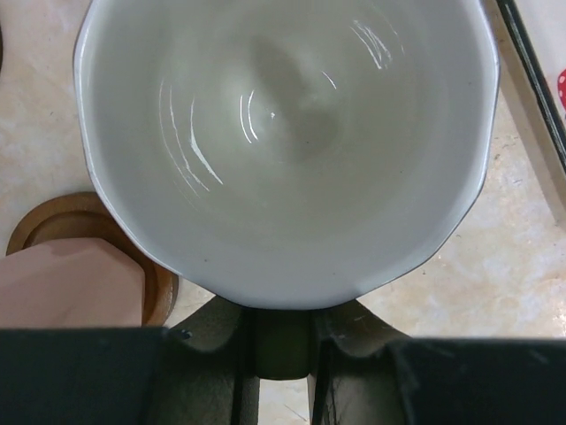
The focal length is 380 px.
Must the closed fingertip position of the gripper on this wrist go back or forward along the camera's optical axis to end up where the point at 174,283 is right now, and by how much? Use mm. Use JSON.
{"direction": "forward", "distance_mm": 94}

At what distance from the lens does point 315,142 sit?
11.5cm

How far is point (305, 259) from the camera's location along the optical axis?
8.9 cm

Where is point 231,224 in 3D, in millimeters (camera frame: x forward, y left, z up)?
(94, 13, -3)

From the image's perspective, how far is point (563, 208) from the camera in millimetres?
225

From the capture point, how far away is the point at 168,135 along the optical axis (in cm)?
9.4

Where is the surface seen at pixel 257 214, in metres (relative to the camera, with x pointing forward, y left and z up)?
(0.099, 0.007, -0.001)

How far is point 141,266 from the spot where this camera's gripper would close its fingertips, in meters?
0.124

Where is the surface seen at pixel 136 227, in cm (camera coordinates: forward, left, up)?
(8.3, 3.2, -0.3)

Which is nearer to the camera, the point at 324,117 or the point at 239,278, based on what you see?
the point at 239,278

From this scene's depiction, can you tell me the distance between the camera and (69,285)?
0.169m

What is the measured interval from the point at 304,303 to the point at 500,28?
20.5 cm

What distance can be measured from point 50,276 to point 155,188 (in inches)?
4.36

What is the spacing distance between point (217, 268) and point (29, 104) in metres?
0.214

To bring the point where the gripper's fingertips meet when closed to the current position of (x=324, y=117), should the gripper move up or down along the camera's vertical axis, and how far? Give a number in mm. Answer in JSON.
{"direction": "up", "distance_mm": 48}

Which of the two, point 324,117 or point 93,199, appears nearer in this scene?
point 324,117

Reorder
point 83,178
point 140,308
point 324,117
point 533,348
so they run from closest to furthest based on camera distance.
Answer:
point 533,348, point 324,117, point 140,308, point 83,178

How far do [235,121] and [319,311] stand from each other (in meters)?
0.058

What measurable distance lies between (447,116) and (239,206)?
0.054m

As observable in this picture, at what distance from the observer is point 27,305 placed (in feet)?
0.474

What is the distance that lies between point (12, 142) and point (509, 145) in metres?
0.299

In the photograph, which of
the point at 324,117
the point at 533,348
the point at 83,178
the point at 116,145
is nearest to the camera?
the point at 533,348

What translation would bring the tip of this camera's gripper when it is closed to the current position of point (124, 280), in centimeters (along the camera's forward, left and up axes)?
(5.8, 8.7, -1.7)

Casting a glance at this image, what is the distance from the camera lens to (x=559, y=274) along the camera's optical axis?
0.234m

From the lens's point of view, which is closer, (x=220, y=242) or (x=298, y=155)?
(x=220, y=242)

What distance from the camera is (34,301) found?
147 mm

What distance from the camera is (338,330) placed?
0.076 meters
